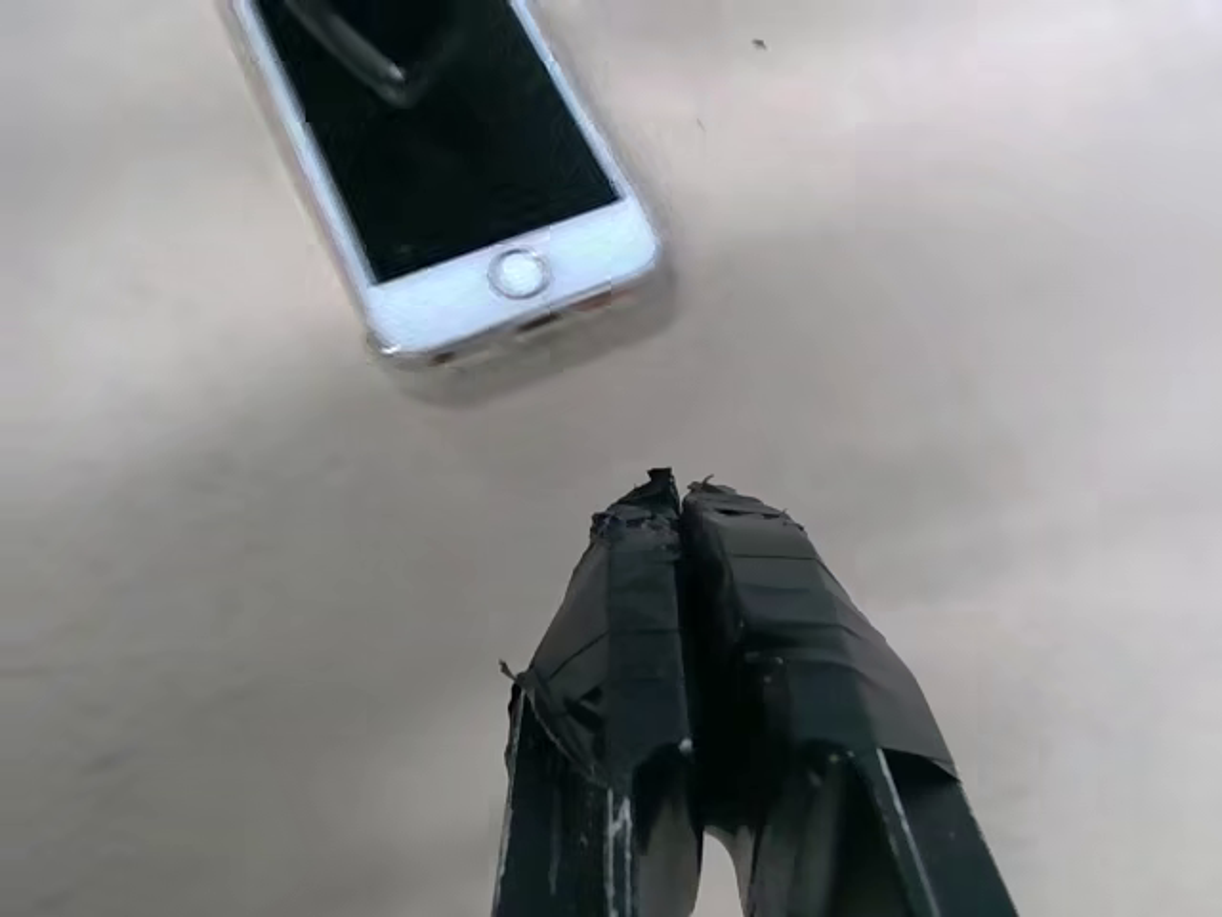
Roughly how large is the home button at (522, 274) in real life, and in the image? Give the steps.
Actual size ≈ 1.0 cm
Edge pixels: (489, 274), (547, 274)
Size in the image = 547 - 489 = 58 px
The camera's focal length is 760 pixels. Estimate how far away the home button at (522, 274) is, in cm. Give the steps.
Distance = focal length · actual size / size in the image = 760 · 1.0 / 58 = 13.1 cm
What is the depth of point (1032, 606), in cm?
13.2
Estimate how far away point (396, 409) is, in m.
0.129
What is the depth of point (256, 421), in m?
0.128
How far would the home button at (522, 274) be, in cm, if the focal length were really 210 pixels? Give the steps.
Distance = focal length · actual size / size in the image = 210 · 1.0 / 58 = 3.6 cm
